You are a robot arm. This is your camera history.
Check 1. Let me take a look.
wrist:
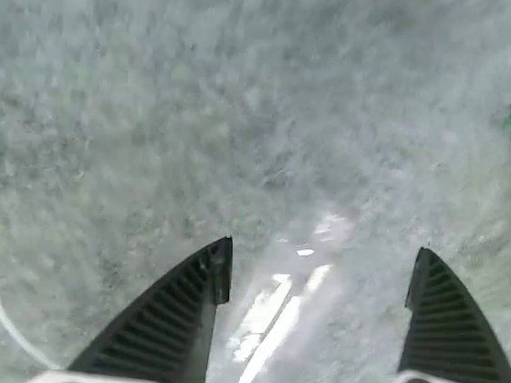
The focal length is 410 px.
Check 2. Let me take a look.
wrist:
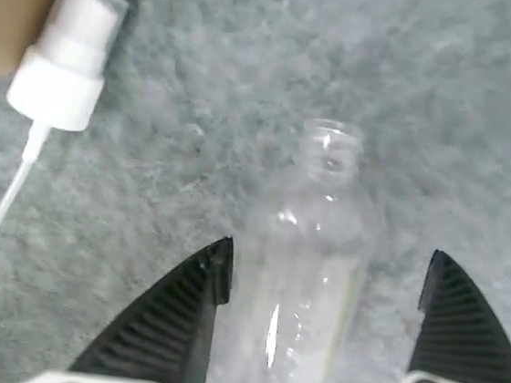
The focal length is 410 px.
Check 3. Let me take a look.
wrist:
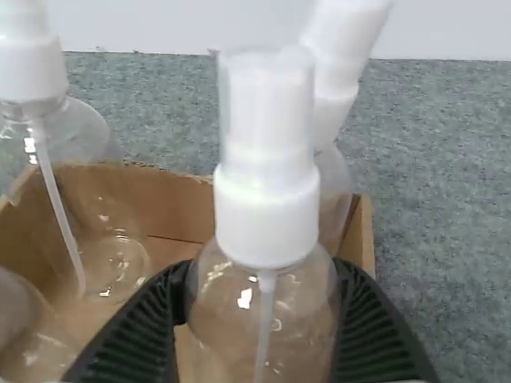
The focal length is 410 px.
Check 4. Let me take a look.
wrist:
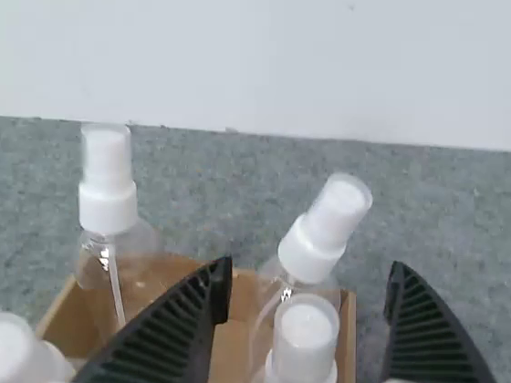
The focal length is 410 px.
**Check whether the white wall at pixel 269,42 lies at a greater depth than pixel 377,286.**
yes

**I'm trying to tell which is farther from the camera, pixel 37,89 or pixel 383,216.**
pixel 37,89

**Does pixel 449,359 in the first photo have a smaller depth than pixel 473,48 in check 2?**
yes

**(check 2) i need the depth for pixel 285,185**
15.2 cm

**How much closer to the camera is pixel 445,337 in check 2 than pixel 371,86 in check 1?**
9.4 cm

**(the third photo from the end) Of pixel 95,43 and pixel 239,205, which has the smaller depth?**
pixel 95,43

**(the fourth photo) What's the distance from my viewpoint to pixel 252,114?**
45.2 cm

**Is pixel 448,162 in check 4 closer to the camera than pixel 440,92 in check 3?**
no

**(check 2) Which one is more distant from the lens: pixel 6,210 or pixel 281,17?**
pixel 6,210

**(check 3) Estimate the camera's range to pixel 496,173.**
25.8 cm

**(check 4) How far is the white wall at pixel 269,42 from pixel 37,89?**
25.6 cm

